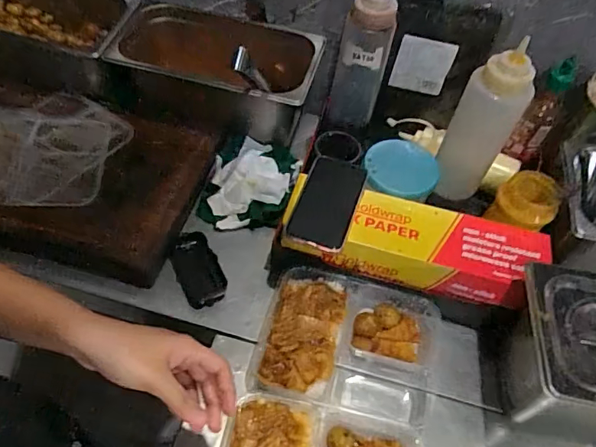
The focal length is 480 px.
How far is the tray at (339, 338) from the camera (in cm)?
61.1
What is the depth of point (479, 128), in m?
0.617
